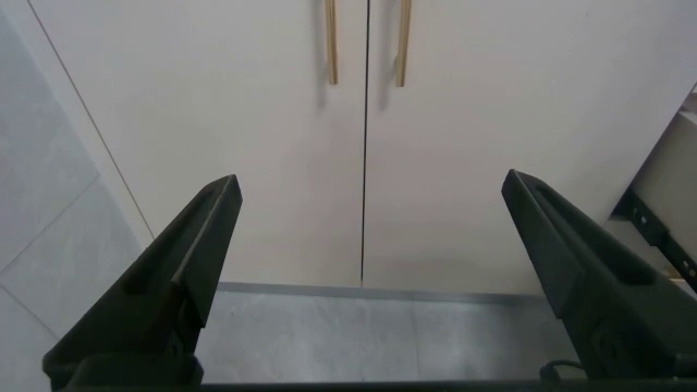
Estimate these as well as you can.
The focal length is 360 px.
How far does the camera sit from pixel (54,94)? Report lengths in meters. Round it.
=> 0.50
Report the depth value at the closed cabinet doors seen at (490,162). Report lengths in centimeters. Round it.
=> 55
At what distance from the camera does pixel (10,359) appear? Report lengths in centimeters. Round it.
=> 46
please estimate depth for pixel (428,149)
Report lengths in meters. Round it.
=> 0.54
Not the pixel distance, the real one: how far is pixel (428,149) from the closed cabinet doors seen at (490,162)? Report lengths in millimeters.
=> 103
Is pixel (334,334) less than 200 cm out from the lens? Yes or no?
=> Yes
